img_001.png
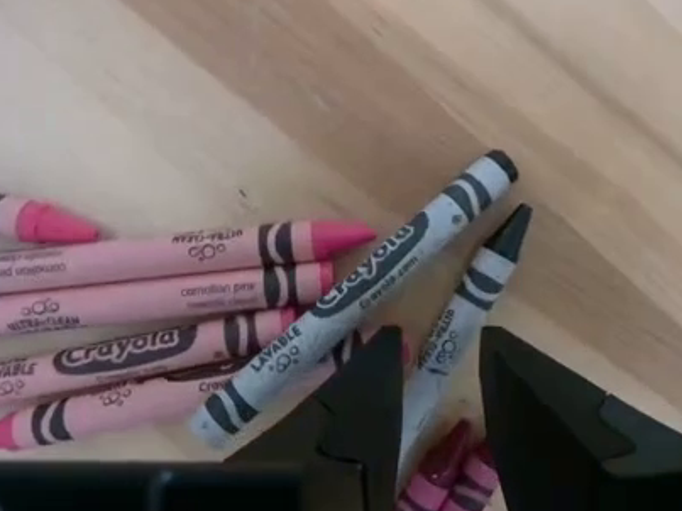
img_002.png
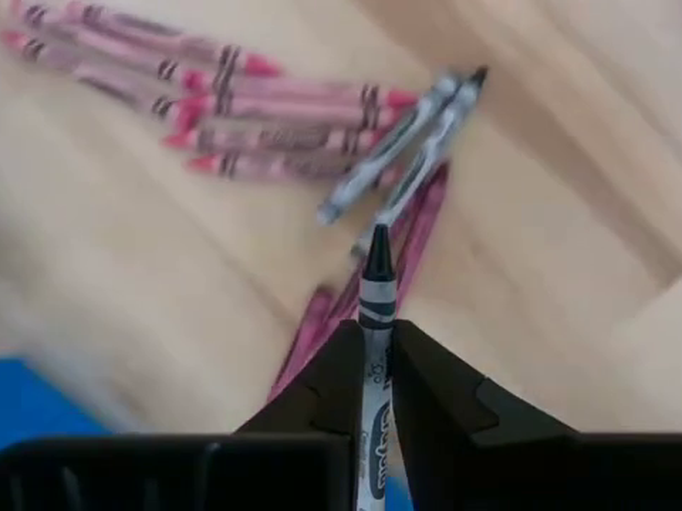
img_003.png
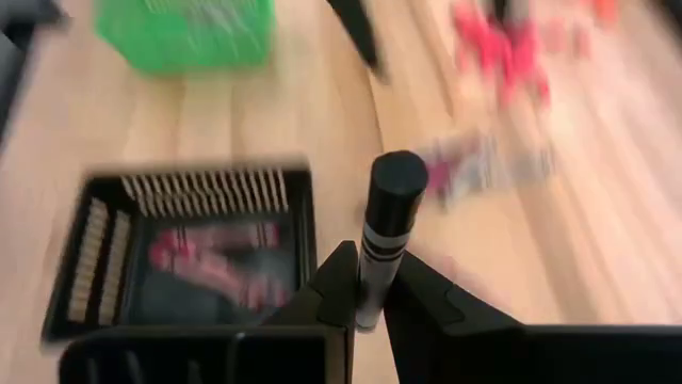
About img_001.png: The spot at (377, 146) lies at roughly 11.5 cm from the camera.
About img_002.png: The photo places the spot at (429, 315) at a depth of 20.1 cm.
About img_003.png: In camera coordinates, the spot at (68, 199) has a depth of 27.9 cm.
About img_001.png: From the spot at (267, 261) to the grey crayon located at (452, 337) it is 4.1 cm.
